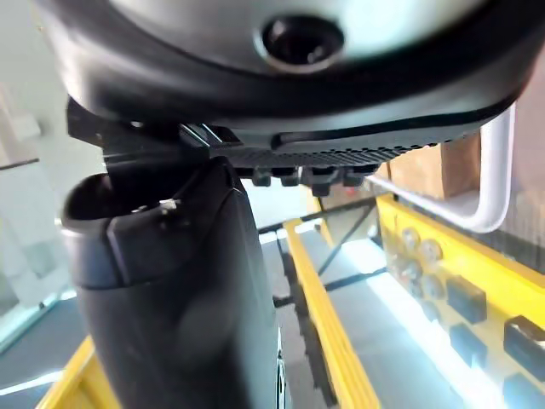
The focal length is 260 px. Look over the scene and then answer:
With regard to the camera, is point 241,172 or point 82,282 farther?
point 241,172

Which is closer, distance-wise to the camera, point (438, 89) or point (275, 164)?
point (438, 89)

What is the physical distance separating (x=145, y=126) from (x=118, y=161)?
11 millimetres

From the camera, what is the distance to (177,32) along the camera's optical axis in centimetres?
4.7

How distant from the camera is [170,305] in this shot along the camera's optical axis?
0.051 meters

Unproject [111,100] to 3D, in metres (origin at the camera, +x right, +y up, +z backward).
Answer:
(-0.036, 0.024, -0.056)

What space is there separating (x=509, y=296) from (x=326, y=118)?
872mm

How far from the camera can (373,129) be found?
6.6 centimetres

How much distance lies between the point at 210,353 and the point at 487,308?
0.925m

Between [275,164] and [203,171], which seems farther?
[275,164]

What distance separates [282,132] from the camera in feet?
0.222

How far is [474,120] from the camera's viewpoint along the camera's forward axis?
62mm

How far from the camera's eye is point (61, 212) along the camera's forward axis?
0.057 m

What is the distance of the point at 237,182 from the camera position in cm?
7.6

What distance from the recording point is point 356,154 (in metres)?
0.085

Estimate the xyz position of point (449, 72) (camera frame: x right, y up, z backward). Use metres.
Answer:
(0.034, 0.027, -0.051)

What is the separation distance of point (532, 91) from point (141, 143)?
389 millimetres

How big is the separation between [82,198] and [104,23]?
39 millimetres

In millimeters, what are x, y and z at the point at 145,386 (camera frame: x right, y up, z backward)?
(-29, -38, -56)

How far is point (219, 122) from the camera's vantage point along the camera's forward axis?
0.061 m

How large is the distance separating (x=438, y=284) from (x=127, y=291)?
1.056 m
